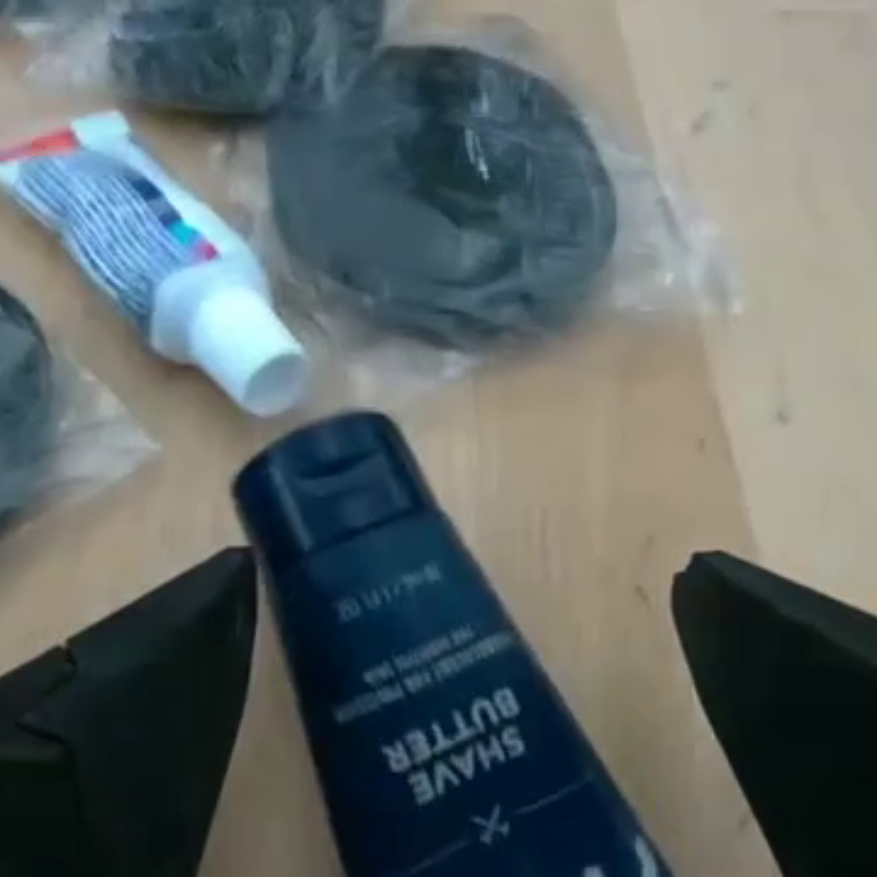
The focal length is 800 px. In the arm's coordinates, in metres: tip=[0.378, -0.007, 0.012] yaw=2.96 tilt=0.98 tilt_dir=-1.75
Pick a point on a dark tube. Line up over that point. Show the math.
Dark tube: at (420, 607)
Going straight down, the gripper lands at: (464, 583)
Offset right in the image ≈ -0.006 m
Offset up in the image ≈ -0.005 m
Image right, in the arm's axes = (cos(yaw), sin(yaw)) = (cos(2.96), sin(2.96)) = (-0.984, 0.181)
Image up, in the arm's axes = (-sin(yaw), cos(yaw)) = (-0.181, -0.984)
Move = offset right × image right + offset up × image up = -0.006 × (-0.984, 0.181) + (-0.005) × (-0.181, -0.984) = (0.007, 0.004) m
Goal = tip + move = (0.378, -0.007) + (0.007, 0.004) = (0.385, -0.003) m
Length of the move = √(0.007² + 0.004²) = 0.008 m
Lined up already (within 0.02 m)? 0.008 < 0.02, so yes
